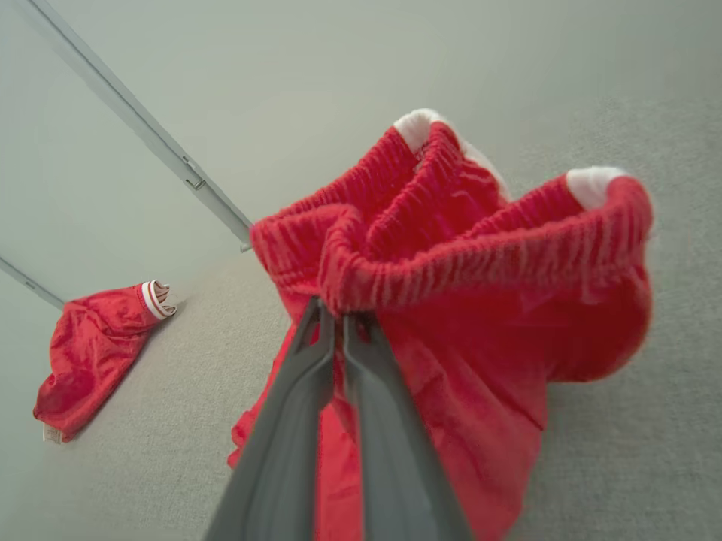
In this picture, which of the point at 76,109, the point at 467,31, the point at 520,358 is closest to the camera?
the point at 520,358

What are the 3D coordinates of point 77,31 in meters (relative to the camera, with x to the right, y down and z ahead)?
(-0.509, -0.433, 0.601)

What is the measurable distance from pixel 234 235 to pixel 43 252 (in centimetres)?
72.3

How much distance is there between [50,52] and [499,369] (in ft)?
3.03

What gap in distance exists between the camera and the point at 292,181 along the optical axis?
0.77m

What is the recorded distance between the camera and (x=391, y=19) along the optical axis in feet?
1.77

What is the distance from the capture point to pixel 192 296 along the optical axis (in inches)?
20.18

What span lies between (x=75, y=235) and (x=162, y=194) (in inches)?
15.92

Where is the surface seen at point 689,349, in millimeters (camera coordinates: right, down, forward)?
(137, 33, 163)

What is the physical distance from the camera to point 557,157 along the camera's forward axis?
0.29 metres

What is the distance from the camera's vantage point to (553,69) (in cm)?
55.6

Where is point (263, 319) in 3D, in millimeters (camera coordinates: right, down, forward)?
(-94, 48, 350)

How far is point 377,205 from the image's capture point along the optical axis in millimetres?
126

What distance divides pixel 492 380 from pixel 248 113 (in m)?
0.69

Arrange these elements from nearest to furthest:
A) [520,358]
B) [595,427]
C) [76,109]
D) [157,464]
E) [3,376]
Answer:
[520,358]
[595,427]
[157,464]
[76,109]
[3,376]

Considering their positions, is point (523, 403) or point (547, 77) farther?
point (547, 77)

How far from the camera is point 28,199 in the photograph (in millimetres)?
919

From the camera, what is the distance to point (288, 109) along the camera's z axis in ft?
2.16

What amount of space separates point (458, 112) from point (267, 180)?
1.314 feet

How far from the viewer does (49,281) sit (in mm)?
1194

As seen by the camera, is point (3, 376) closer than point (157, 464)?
No

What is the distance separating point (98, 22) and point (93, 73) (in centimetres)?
10.0

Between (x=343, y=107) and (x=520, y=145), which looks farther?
(x=343, y=107)
